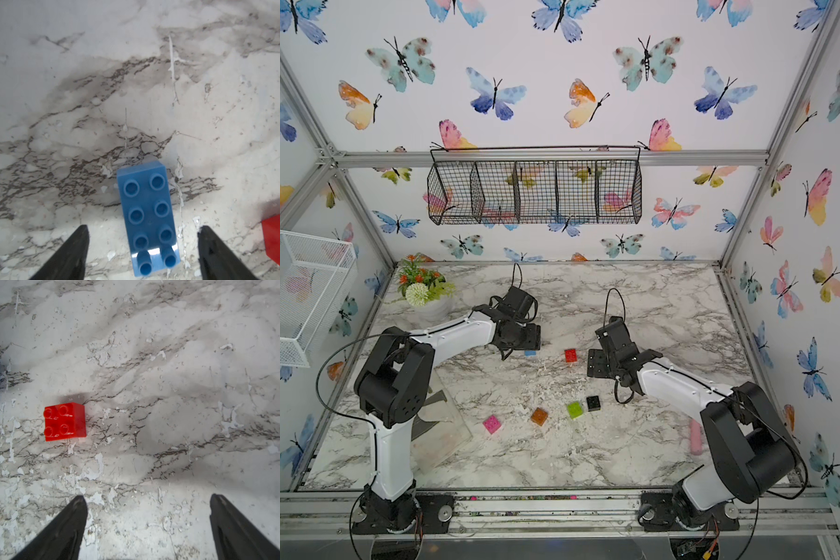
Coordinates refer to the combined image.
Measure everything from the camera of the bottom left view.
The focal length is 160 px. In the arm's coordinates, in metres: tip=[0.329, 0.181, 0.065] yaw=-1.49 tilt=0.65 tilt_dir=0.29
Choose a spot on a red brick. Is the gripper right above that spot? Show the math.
Red brick: at (65, 422)
Going straight down, the gripper lands at: (155, 483)
Gap right in the image ≈ -0.081 m
Gap up in the image ≈ 0.051 m
Image right, in the arm's axes = (cos(yaw), sin(yaw)) = (cos(-1.49), sin(-1.49)) = (0.081, -0.997)
Image up, in the arm's axes = (-sin(yaw), cos(yaw)) = (0.997, 0.081)
Move = gap right × image right + gap up × image up = -0.081 × (0.081, -0.997) + 0.051 × (0.997, 0.081) = (0.044, 0.085) m
Target = tip + move = (0.329, 0.181) + (0.044, 0.085) = (0.373, 0.266) m
Length of the move = √(0.044² + 0.085²) = 0.096 m
Lined up (within 0.02 m)? 0.096 ≥ 0.02, so no
